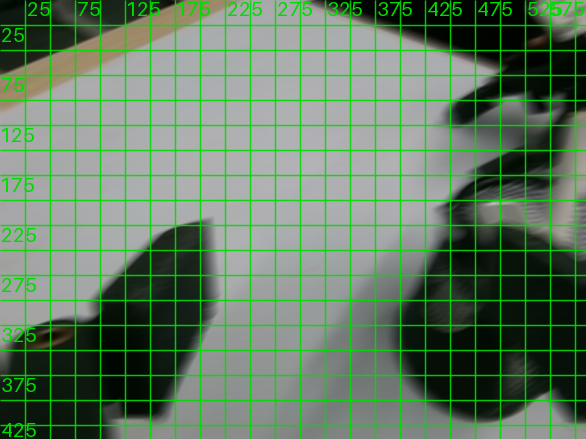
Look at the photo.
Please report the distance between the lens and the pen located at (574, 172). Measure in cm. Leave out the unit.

16.4

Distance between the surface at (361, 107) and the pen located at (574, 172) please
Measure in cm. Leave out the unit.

24.3

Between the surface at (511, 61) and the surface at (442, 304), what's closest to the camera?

surface at (442, 304)

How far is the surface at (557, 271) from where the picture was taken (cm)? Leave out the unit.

7.4

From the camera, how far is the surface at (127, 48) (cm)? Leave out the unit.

46.9

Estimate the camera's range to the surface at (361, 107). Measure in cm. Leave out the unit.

38.3

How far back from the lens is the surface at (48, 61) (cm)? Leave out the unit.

44.5

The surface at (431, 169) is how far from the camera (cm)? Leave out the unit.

32.9

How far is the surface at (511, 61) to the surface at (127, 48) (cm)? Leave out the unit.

41.0

